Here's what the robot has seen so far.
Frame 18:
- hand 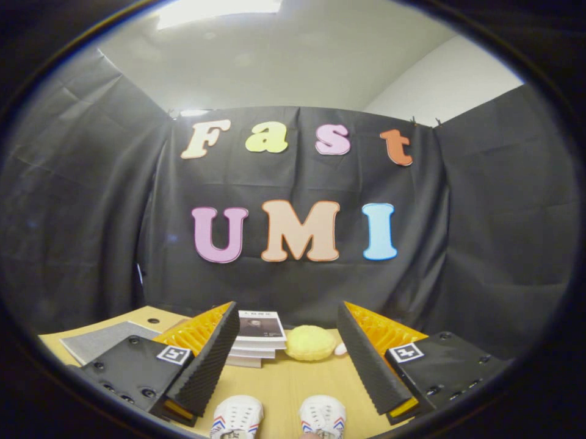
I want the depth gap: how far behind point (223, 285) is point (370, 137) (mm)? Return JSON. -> {"result_mm": 147}
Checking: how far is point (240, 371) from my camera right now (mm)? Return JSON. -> {"result_mm": 389}
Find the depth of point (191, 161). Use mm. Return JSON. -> {"result_mm": 1060}
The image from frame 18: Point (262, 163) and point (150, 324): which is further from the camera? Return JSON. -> {"result": "point (262, 163)"}
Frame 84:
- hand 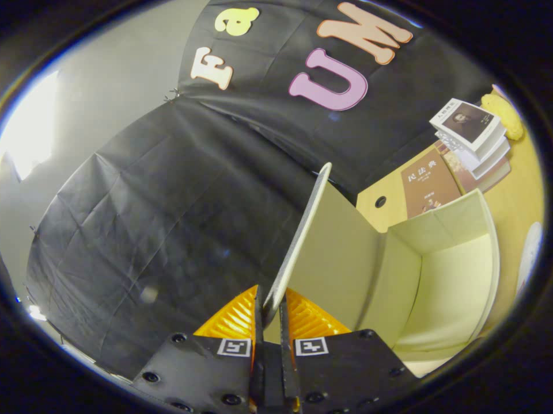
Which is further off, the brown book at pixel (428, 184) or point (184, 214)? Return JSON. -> {"result": "point (184, 214)"}
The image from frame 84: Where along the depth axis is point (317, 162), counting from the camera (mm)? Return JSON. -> {"result_mm": 1009}
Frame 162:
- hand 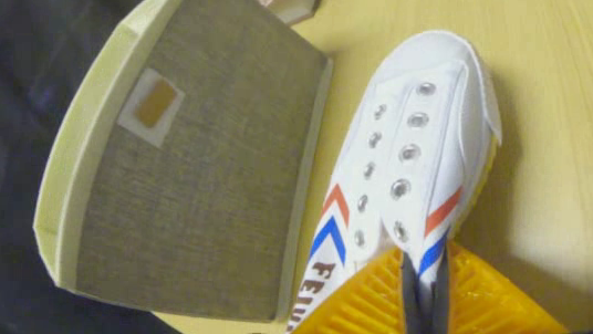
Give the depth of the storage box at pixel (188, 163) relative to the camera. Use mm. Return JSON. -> {"result_mm": 232}
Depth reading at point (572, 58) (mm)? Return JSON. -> {"result_mm": 181}
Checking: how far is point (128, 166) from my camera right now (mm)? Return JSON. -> {"result_mm": 200}
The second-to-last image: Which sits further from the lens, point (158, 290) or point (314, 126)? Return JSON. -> {"result": "point (314, 126)"}
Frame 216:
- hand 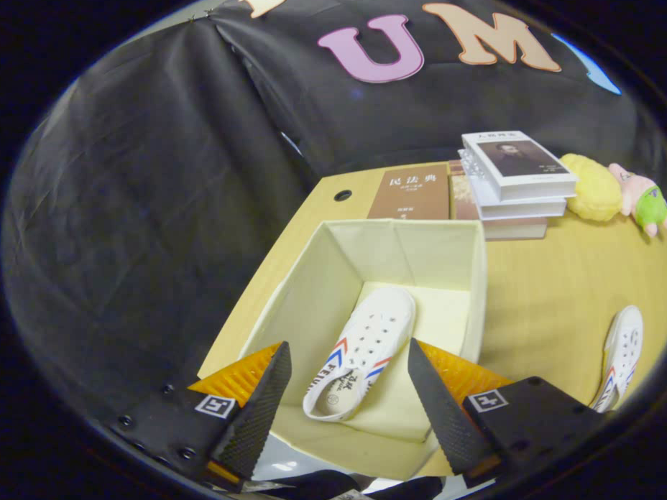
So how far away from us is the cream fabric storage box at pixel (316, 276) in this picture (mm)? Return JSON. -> {"result_mm": 281}
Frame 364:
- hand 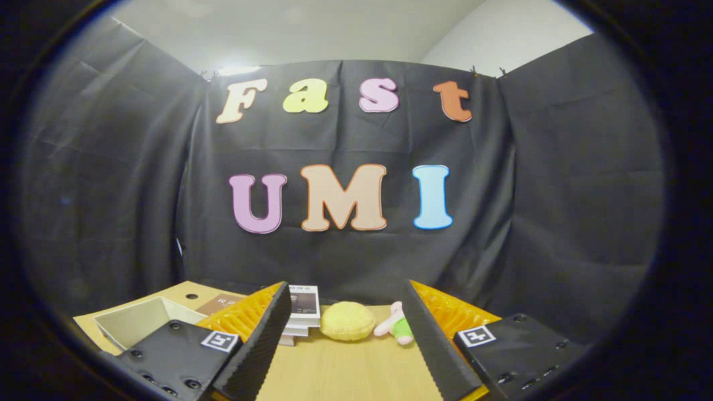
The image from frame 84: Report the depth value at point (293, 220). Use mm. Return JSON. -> {"result_mm": 850}
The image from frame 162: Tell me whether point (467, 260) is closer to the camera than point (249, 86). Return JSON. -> {"result": true}
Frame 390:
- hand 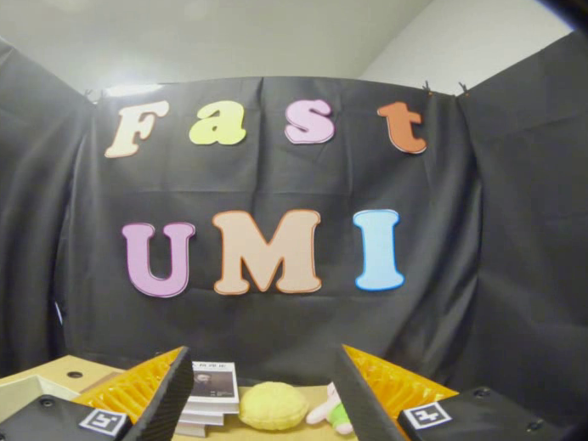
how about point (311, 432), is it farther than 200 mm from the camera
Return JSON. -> {"result": true}
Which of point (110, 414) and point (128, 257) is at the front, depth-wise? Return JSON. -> {"result": "point (110, 414)"}
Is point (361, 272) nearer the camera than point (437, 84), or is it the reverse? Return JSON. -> {"result": "point (361, 272)"}
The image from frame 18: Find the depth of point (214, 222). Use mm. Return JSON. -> {"result_mm": 982}
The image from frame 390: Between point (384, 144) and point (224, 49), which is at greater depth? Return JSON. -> {"result": "point (224, 49)"}
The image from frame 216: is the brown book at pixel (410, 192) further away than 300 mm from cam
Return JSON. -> {"result": true}
